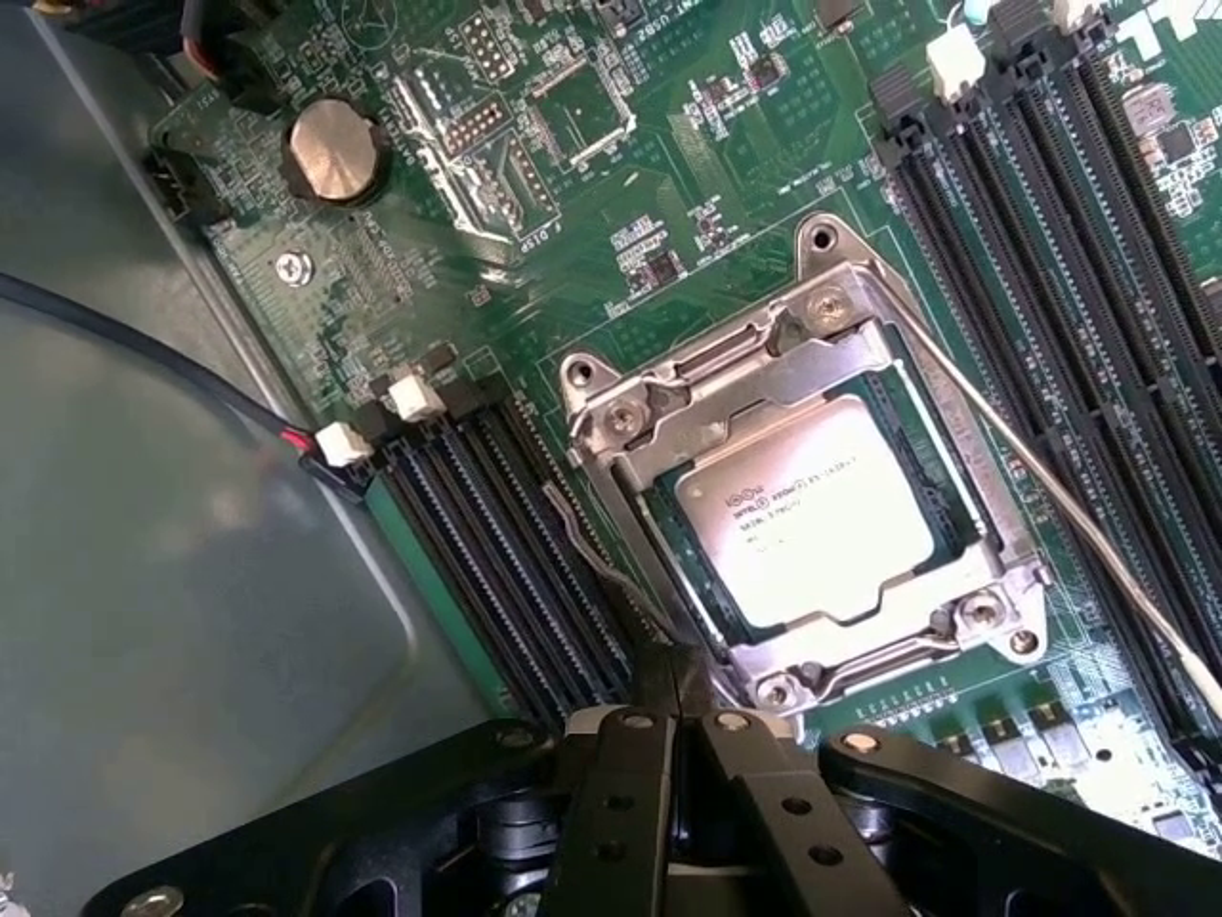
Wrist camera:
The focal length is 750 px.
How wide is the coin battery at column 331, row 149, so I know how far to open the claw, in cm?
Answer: It's about 1.9 cm across.
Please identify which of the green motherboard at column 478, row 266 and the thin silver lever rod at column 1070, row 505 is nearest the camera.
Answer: The thin silver lever rod is the nearer one.
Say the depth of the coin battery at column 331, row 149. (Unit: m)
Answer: Depth: 0.159 m.
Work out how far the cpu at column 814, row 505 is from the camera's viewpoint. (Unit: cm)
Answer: The depth is 15.4 cm.
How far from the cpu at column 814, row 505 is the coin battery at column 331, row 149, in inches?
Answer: My estimate is 5.0 in.
